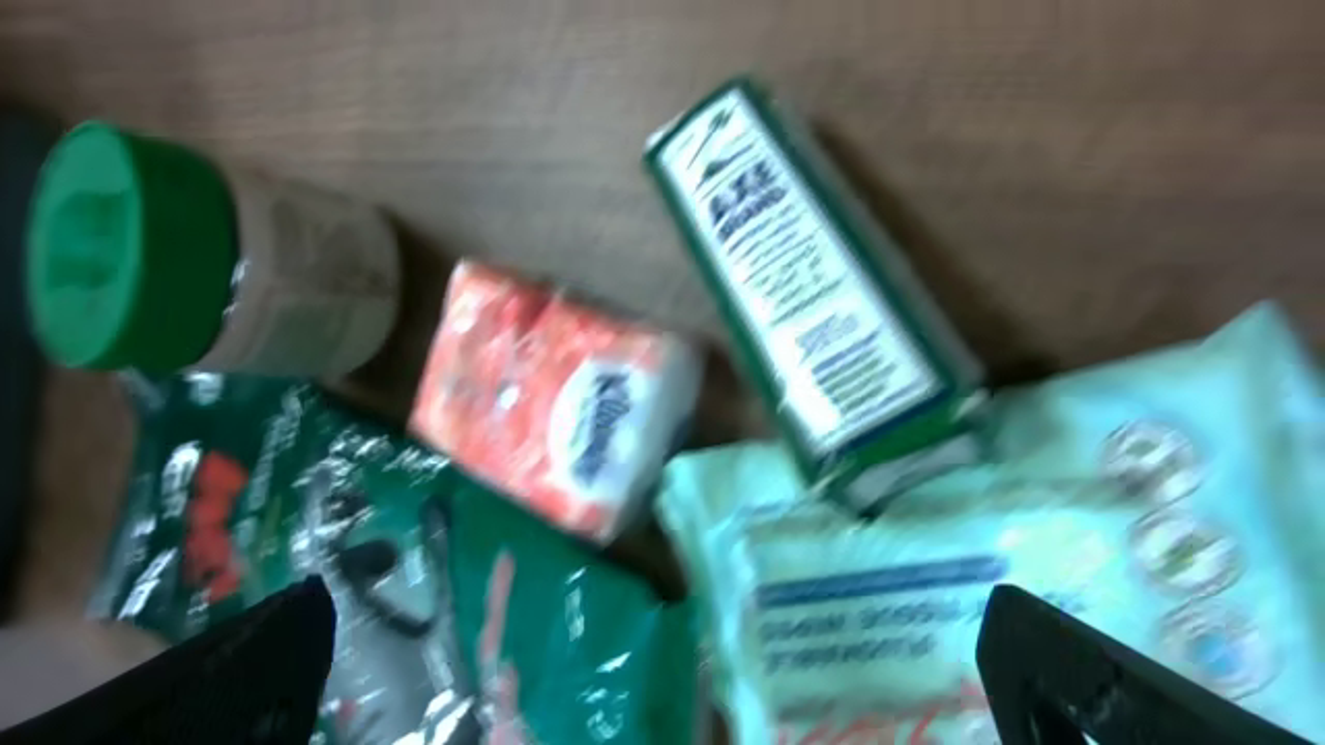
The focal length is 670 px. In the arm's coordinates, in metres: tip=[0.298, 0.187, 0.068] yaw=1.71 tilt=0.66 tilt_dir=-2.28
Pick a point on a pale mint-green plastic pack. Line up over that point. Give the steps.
Pale mint-green plastic pack: pixel (1143, 508)
Where the gripper would land: (771, 546)
Gap right in the picture ≈ 0.065 m
Gap up in the picture ≈ 0.013 m
Picture right, in the arm's axes = (cos(yaw), sin(yaw)) = (cos(1.71), sin(1.71)) = (-0.139, 0.990)
Picture up, in the arm's axes = (-sin(yaw), cos(yaw)) = (-0.990, -0.139)
Move = gap right · picture right + gap up · picture up = 0.065 · (-0.139, 0.990) + 0.013 · (-0.990, -0.139) = (-0.022, 0.063) m
Goal = tip + move = (0.298, 0.187) + (-0.022, 0.063) = (0.276, 0.250) m
Length of the move = √((-0.022)² + 0.063²) = 0.067 m
Lined up to begin with (within 0.02 m)? 0.067 ≥ 0.02, so no
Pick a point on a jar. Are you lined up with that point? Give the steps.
Jar: pixel (214, 267)
Where the gripper would land: (771, 546)
Gap right in the picture ≈ -0.140 m
Gap up in the picture ≈ 0.065 m
Picture right, in the arm's axes = (cos(yaw), sin(yaw)) = (cos(1.71), sin(1.71)) = (-0.139, 0.990)
Picture up, in the arm's axes = (-sin(yaw), cos(yaw)) = (-0.990, -0.139)
Move = gap right · picture right + gap up · picture up = -0.140 · (-0.139, 0.990) + 0.065 · (-0.990, -0.139) = (-0.045, -0.148) m
Goal = tip + move = (0.298, 0.187) + (-0.045, -0.148) = (0.253, 0.039) m
Length of the move = √((-0.045)² + (-0.148)²) = 0.155 m
Lined up (within 0.02 m)? 0.155 ≥ 0.02, so no
